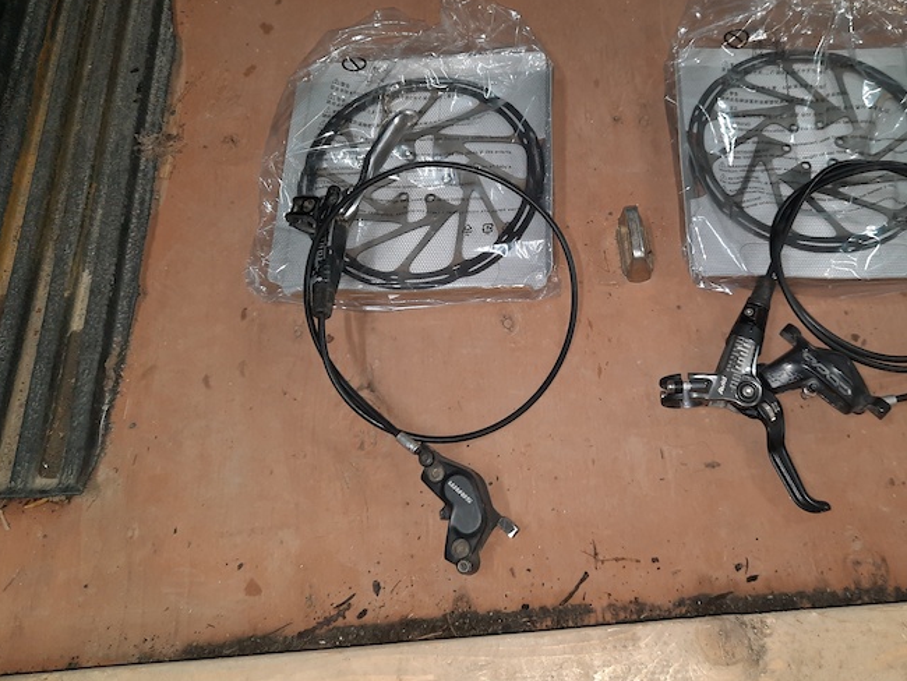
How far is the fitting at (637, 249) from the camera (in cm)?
62.9
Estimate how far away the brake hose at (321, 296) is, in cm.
59.0
